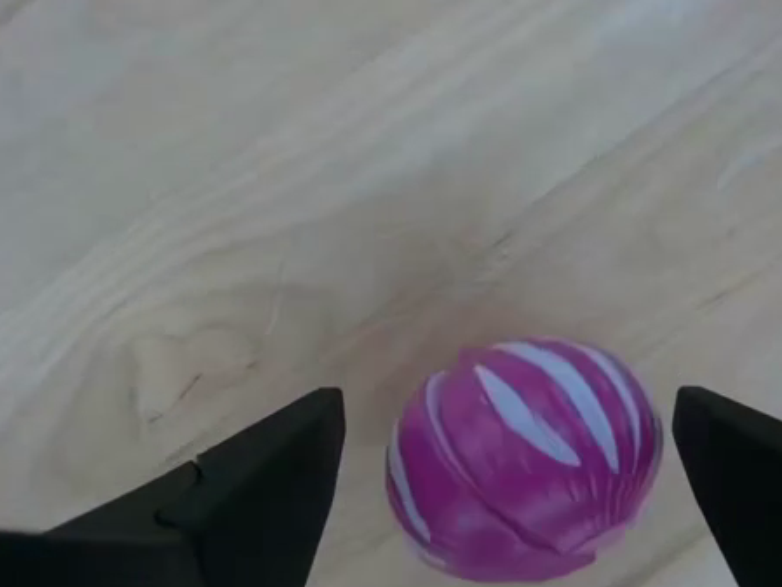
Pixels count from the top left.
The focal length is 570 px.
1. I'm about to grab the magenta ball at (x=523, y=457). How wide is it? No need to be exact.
roughly 0.05 m
